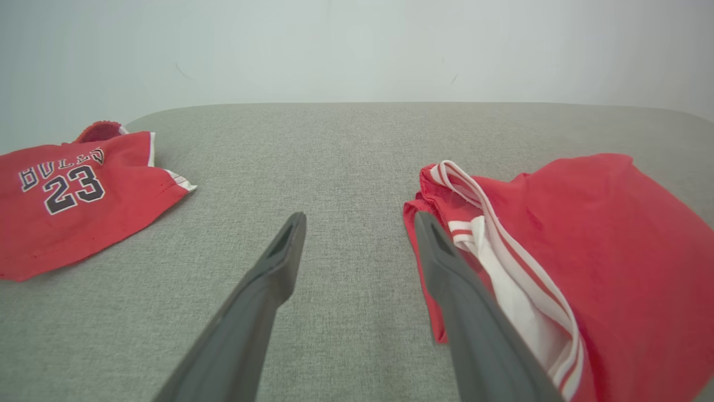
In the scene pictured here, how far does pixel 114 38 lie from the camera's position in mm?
494

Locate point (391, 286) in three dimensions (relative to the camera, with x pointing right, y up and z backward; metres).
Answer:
(0.023, -0.048, -0.173)

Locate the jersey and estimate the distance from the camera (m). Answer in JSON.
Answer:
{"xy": [73, 201], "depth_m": 0.192}

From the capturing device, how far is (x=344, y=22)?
1.685 ft

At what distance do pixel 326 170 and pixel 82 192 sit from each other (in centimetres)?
19.2

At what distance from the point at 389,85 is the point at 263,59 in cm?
26.8

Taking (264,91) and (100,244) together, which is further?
(264,91)

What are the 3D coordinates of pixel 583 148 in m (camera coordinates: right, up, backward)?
(0.254, 0.071, -0.291)

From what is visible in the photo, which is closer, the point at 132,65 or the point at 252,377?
the point at 252,377

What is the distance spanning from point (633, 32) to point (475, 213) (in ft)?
2.420

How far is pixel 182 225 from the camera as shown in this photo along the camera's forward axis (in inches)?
8.13

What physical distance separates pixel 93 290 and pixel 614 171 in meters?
0.373

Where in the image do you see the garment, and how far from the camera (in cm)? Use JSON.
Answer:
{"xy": [586, 252], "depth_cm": 15.7}

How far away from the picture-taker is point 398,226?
20.5 cm

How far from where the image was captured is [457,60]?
56.1 centimetres

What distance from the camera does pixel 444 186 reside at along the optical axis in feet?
0.616

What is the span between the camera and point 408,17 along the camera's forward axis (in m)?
0.512

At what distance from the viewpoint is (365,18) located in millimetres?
511

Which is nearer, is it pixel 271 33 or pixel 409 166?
pixel 409 166
